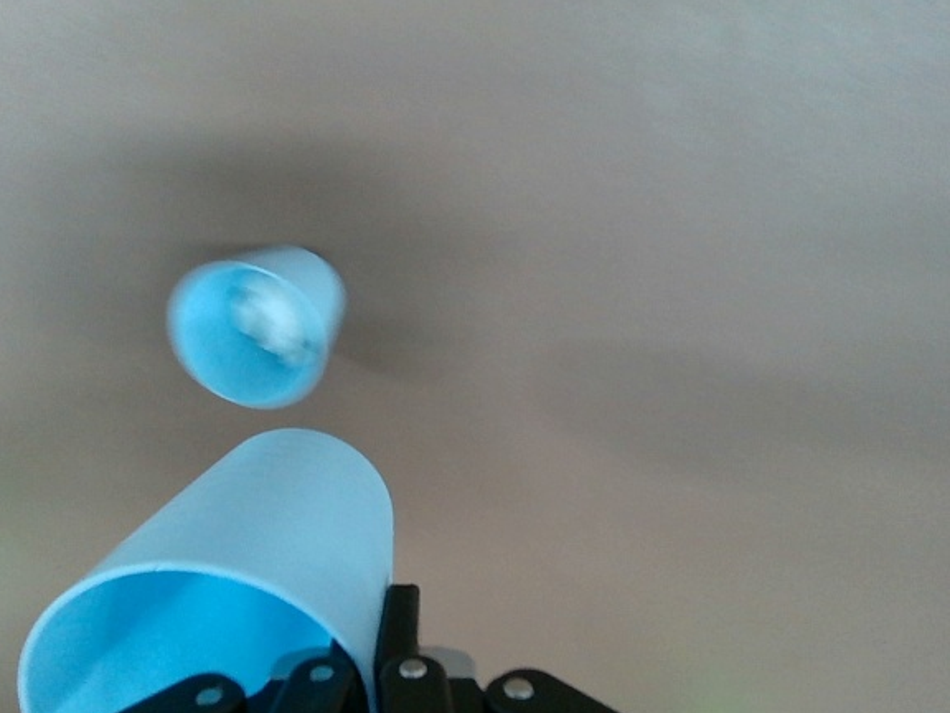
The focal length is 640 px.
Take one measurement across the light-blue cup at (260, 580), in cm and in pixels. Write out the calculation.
Actual size ~ 7.3 cm
Endpoints: (58, 598), (392, 569)
Size in pixels = sqrt((392 - 58)**2 + (598 - 569)**2) = 335 px
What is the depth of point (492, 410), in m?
0.410
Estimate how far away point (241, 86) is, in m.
0.351
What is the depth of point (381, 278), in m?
0.385
